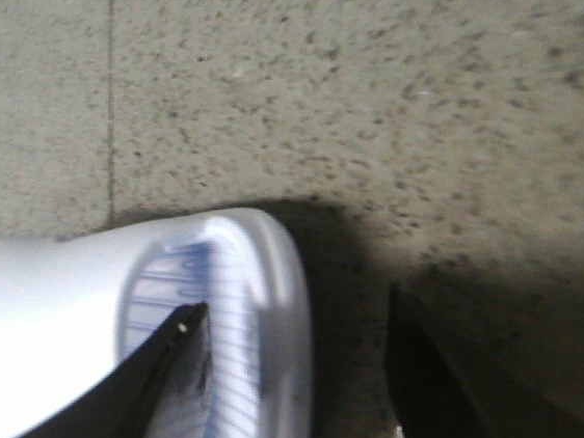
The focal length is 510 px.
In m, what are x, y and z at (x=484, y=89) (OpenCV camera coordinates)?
(0.047, -0.031, 0.124)

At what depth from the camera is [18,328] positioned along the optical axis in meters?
0.149

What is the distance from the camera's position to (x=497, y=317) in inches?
4.63

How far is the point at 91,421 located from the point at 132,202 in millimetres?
146

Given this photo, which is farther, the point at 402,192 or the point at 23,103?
the point at 23,103

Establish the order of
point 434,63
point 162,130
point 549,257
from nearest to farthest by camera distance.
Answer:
point 549,257, point 434,63, point 162,130

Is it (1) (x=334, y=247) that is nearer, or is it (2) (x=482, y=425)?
(2) (x=482, y=425)

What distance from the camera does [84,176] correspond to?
0.764ft

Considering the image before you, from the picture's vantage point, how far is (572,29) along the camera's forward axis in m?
0.113

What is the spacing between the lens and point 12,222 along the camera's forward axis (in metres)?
0.272

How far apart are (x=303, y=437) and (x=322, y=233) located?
5.4 cm

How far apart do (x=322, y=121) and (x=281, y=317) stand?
6.3 cm

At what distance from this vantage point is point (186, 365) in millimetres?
98

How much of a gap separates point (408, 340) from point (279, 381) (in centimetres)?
3.3

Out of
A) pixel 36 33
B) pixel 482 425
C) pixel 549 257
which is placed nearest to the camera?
pixel 482 425

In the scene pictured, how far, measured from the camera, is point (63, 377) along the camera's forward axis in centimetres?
14.1

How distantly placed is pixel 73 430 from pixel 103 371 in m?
0.068

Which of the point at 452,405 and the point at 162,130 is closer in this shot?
the point at 452,405

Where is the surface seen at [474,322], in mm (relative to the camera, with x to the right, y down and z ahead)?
(42, 24, 121)

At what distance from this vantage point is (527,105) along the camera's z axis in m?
0.117

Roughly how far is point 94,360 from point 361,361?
0.070 metres

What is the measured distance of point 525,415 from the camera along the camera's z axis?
0.070 m

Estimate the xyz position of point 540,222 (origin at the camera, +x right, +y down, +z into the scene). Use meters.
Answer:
(0.055, 0.001, 0.114)
